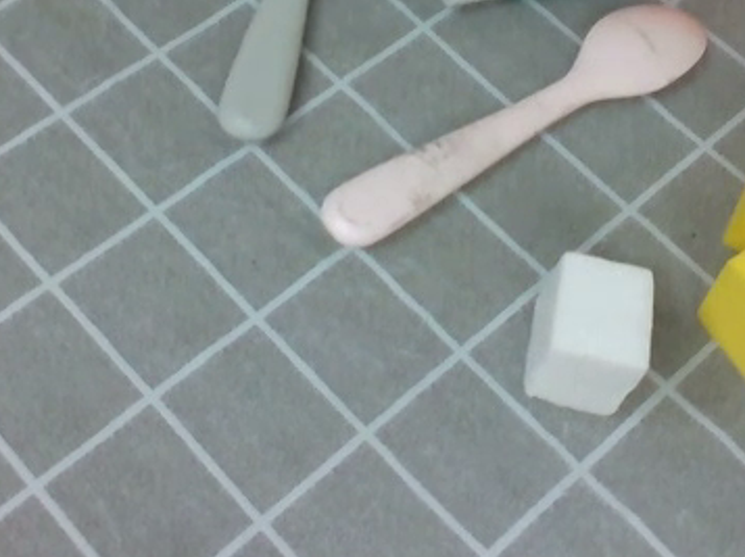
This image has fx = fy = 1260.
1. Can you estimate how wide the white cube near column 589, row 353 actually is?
Approximately 3.6 centimetres.
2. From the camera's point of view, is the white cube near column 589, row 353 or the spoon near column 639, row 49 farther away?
The spoon is farther.
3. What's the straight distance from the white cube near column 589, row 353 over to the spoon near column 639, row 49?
I'd say 13.6 centimetres.
